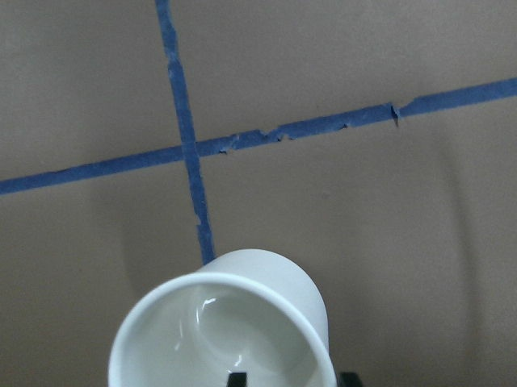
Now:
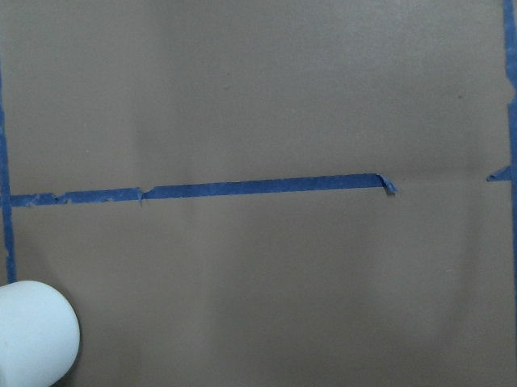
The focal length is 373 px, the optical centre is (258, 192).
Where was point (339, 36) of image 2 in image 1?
out of view
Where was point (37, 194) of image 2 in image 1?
[236, 134]
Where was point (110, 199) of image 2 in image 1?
[348, 124]
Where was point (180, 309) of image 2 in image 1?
[470, 261]
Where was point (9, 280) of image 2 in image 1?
[206, 255]
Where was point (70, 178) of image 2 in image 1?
[284, 105]
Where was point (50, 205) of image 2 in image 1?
[257, 147]
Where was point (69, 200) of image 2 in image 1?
[286, 135]
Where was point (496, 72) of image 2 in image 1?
out of view
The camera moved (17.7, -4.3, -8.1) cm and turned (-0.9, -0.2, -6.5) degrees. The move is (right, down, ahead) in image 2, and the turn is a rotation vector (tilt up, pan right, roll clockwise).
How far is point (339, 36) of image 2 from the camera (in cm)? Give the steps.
Same point in image 1: out of view, so can't triangulate
Depth by eye ≈ 26.4 cm
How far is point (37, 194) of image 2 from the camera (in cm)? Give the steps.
Same point in image 1: (236, 134)
Lens distortion: small
Corrected for the turn = (236, 134) rotated by (0.9, 0.2, 6.5) degrees = (244, 126)
Disparity in x = 244 - 37 = 207 px
Pixels from centre = 244 - 258 = -14 px
Depth = (focal length · move right - pixels from centre · move ahead) / disparity = (373 · 17.7 - (-14) · (-8.1)) / 207 = (6602.1 - 113.4) / 207 = 6488.7 / 207 = 31.3 cm
